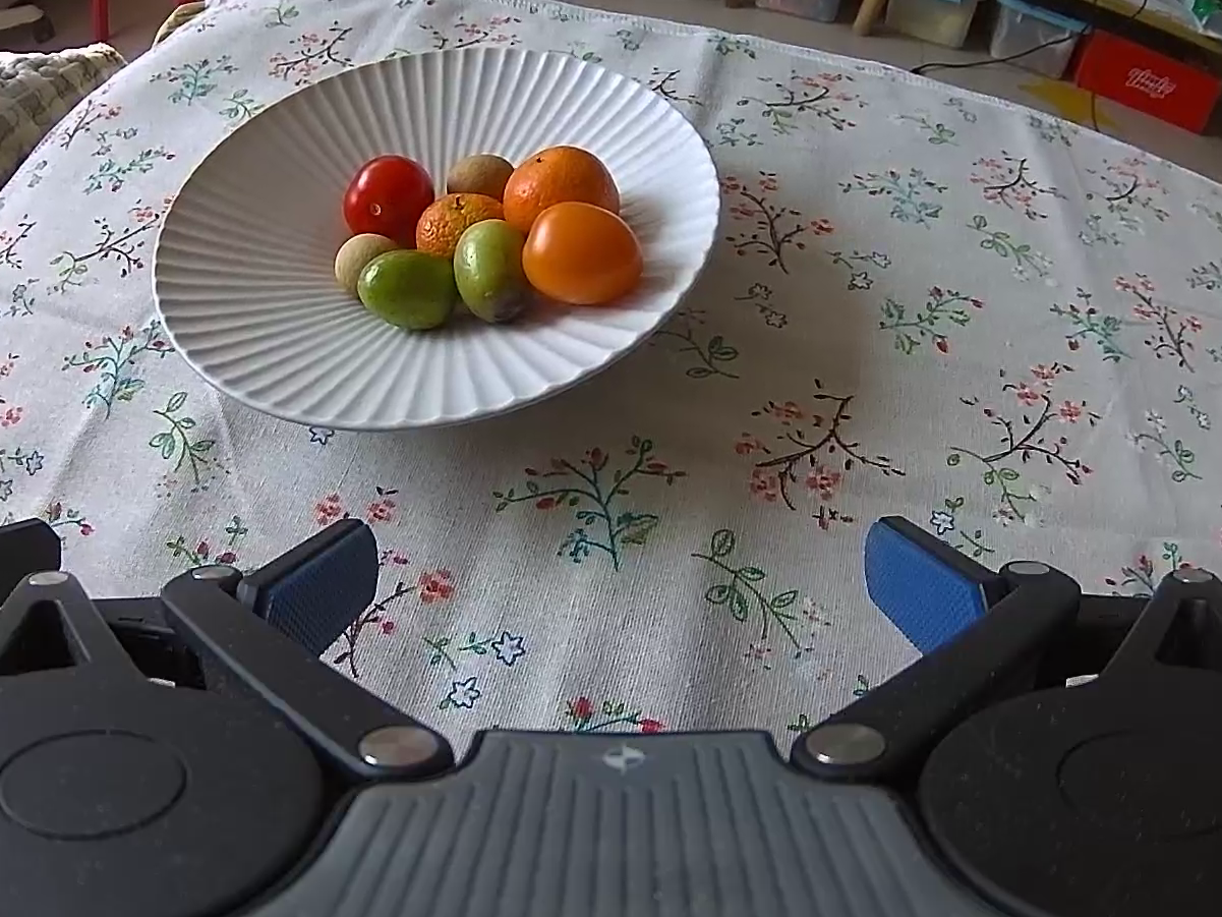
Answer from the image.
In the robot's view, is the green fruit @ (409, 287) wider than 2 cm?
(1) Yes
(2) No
1
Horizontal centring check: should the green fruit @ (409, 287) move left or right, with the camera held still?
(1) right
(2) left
1
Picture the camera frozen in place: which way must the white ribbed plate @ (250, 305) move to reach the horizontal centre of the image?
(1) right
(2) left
1
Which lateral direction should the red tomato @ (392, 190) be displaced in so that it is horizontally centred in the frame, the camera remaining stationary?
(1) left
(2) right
2
